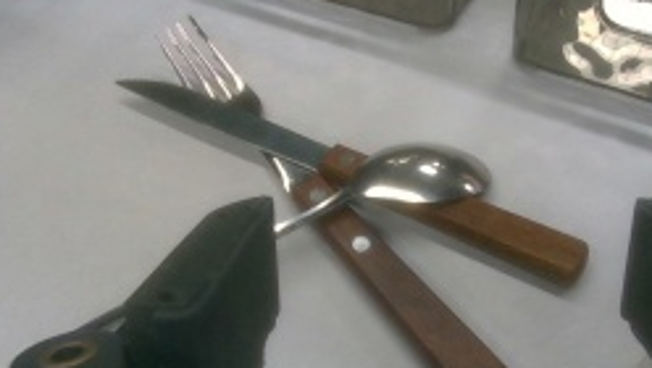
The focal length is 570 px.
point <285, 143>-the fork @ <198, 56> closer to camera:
point <285, 143>
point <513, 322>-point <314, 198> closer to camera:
point <513, 322>
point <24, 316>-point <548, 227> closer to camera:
point <548, 227>
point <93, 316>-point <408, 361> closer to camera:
point <408, 361>
